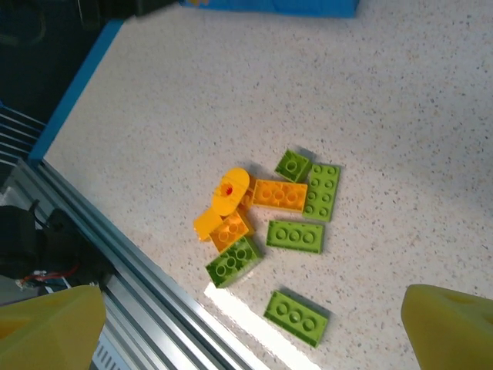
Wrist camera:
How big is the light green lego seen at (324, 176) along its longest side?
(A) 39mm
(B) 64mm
B
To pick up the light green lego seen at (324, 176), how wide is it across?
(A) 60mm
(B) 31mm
B
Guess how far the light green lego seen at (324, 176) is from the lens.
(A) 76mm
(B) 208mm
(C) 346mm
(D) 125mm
C
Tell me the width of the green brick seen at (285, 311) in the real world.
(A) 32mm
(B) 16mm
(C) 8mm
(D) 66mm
A
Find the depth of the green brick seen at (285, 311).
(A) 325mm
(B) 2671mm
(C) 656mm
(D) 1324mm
A
